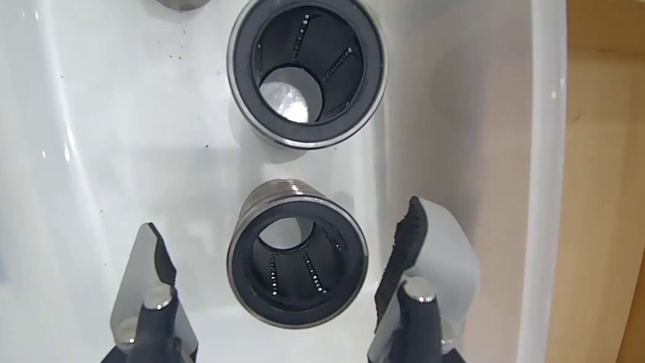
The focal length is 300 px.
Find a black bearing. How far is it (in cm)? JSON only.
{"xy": [308, 37], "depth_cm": 11.1}
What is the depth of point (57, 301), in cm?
17.0
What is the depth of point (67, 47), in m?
0.143
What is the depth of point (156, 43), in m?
0.148
